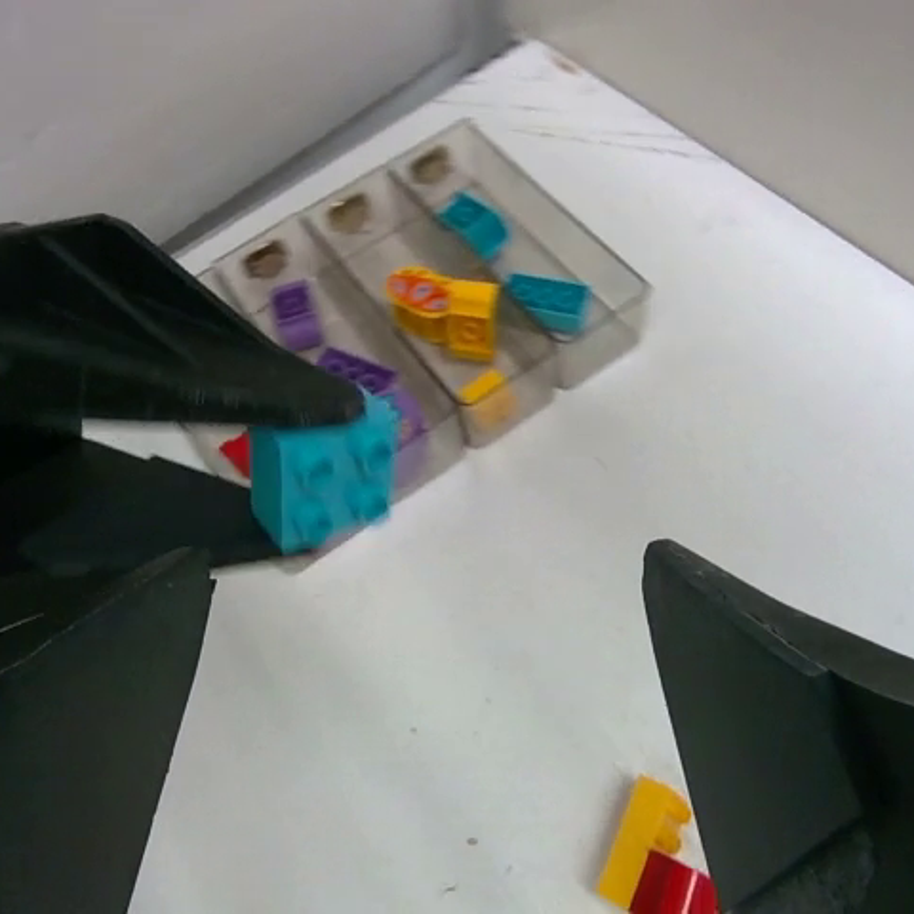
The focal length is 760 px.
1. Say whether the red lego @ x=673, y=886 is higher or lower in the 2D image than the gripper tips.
In the 2D image, the red lego @ x=673, y=886 appears lower than the gripper tips.
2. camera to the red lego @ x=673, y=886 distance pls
The distance from the camera to the red lego @ x=673, y=886 is 0.353 metres.
